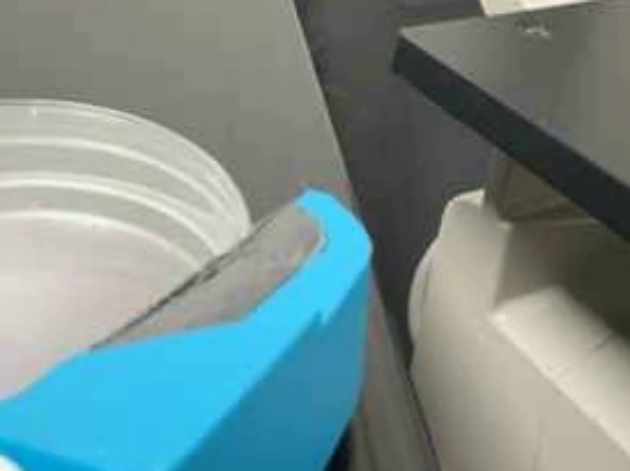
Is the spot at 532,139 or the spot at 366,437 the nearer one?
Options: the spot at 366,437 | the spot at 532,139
the spot at 366,437

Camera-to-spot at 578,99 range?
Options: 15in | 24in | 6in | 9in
9in

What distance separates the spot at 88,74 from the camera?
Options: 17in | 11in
11in

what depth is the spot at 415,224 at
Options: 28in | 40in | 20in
20in

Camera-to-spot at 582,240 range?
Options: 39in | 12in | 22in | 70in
12in

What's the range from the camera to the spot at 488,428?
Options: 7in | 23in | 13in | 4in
13in

